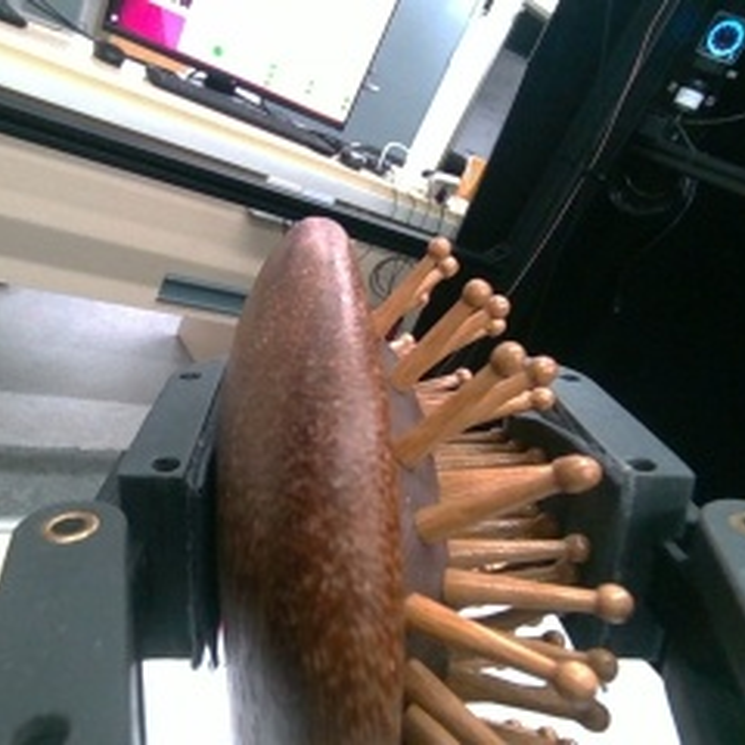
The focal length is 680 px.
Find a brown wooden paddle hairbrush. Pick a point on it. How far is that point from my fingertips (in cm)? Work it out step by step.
Where the fingertips would meet: at (363, 416), depth ≈ 11.4 cm
Brown wooden paddle hairbrush: at (339, 519), depth ≈ 6.7 cm
Forward = object depth - fingertip depth = 6.7 - 11.4 = -4.7 cm
Right of the fingertips ≈ -0.6 cm
Down from the fingertips ≈ 0.7 cm
Total distance = sqrt(forward^2 + right^2 + down^2) = sqrt((-4.7)^2 + (-0.6)^2 + 0.7^2) = 4.8 cm
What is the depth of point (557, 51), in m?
1.163
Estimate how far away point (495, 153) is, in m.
1.248
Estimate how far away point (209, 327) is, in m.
1.983
